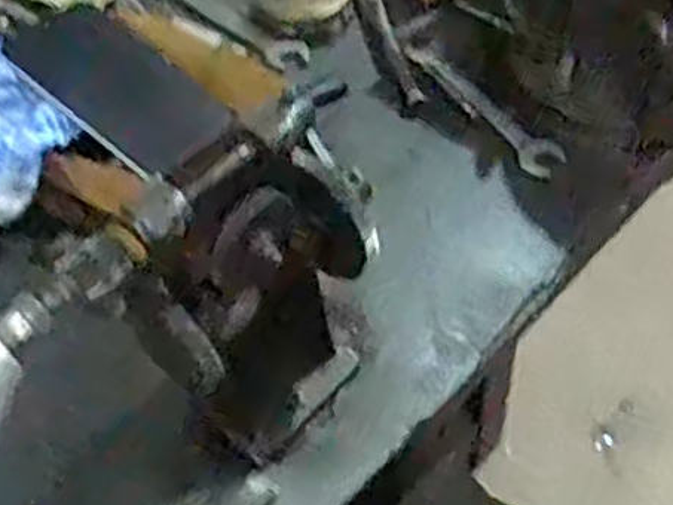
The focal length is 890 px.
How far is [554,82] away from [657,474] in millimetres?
717

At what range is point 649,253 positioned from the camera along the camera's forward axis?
116.8 cm

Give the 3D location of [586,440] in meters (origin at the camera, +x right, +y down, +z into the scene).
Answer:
(0.326, 0.245, 1.147)

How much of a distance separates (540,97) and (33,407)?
40.3 cm

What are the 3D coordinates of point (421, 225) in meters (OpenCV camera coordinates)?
(0.057, -0.019, 0.594)

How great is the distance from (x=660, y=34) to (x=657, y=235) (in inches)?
25.63

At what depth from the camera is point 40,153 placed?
579mm

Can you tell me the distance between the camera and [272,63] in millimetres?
710

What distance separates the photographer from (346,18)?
71.3cm

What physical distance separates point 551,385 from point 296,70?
24.32 inches

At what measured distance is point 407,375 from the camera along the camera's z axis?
526 millimetres

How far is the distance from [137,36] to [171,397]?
0.296 meters

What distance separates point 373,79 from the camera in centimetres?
68.6

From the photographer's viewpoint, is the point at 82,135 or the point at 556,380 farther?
the point at 556,380

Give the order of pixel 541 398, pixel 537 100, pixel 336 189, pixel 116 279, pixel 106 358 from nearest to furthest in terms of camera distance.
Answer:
pixel 116 279 < pixel 336 189 < pixel 106 358 < pixel 537 100 < pixel 541 398

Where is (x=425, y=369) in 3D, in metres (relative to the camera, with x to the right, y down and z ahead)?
(0.053, 0.068, 0.529)

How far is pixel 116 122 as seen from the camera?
0.705 m

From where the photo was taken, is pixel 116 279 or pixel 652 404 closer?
pixel 116 279

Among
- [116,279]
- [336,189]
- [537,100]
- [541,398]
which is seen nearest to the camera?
[116,279]

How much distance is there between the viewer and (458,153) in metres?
0.632

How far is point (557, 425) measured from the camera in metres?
1.132

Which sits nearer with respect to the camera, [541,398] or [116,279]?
[116,279]

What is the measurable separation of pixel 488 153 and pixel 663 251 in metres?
0.648
